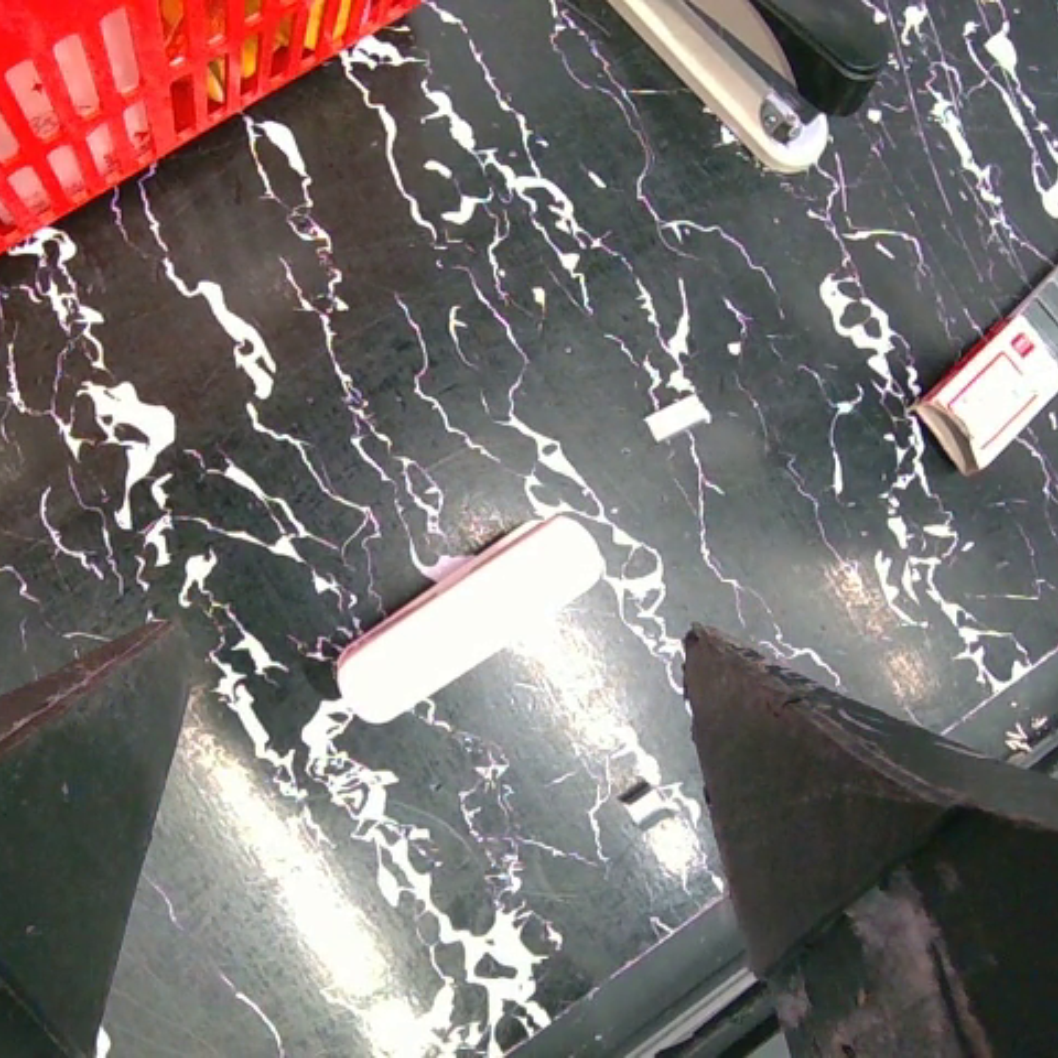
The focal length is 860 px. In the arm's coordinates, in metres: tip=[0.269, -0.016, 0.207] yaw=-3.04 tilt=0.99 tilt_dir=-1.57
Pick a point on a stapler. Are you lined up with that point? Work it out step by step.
Stapler: at (774, 65)
Going straight down, the gripper lands at: (367, 641)
Gap right in the image ≈ 0.160 m
Gap up in the image ≈ 0.236 m
Image right, in the arm's axes = (cos(yaw), sin(yaw)) = (cos(-3.04), sin(-3.04)) = (-0.995, -0.101)
Image up, in the arm's axes = (-sin(yaw), cos(yaw)) = (0.101, -0.995)
Move = gap right · image right + gap up · image up = 0.160 · (-0.995, -0.101) + 0.236 · (0.101, -0.995) = (-0.135, -0.251) m
Goal = tip + move = (0.269, -0.016) + (-0.135, -0.251) = (0.134, -0.267) m
Distance to move = √((-0.135)² + (-0.251)²) = 0.285 m
Lined up (within 0.02 m)? 0.285 ≥ 0.02, so no
